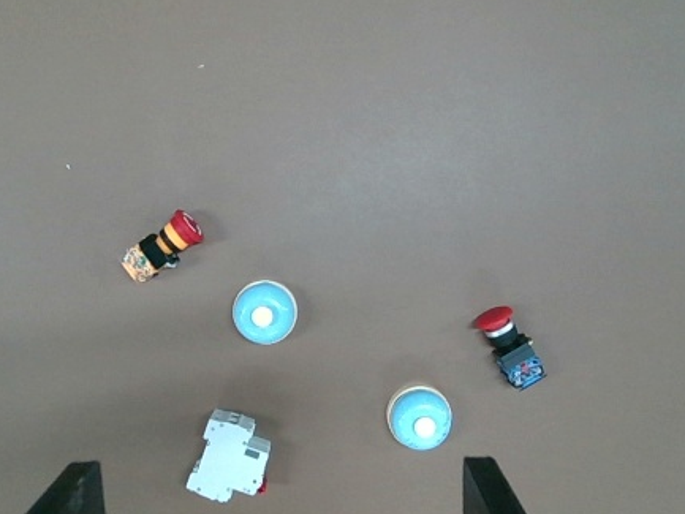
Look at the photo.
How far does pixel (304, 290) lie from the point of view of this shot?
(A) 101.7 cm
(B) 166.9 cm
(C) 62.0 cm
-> (C)
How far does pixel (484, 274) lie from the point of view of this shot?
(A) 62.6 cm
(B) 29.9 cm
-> (A)
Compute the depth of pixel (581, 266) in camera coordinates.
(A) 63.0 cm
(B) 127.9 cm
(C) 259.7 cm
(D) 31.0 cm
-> (A)
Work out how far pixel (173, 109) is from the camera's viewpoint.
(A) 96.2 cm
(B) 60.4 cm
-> (B)
